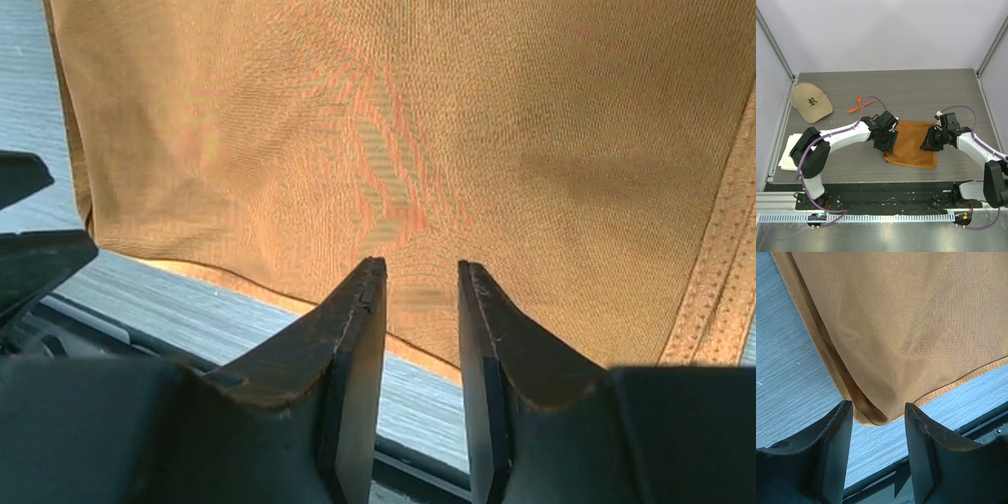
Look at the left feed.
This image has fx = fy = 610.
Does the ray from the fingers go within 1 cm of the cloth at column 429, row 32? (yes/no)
no
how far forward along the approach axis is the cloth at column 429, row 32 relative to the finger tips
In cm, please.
6 cm
